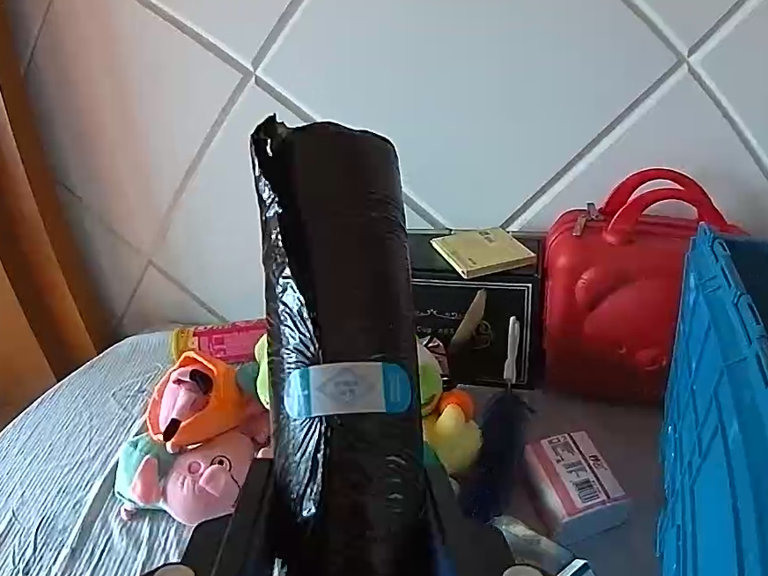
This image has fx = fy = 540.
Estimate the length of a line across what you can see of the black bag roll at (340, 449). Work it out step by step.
Actual size ≈ 2.9 cm
Edges: (274, 452), (422, 446)
Size in pixels = sqrt((422 - 274)^2 + (452 - 446)^2) = 148 px
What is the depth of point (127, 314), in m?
1.097
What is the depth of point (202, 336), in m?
0.856
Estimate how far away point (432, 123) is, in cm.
68.9
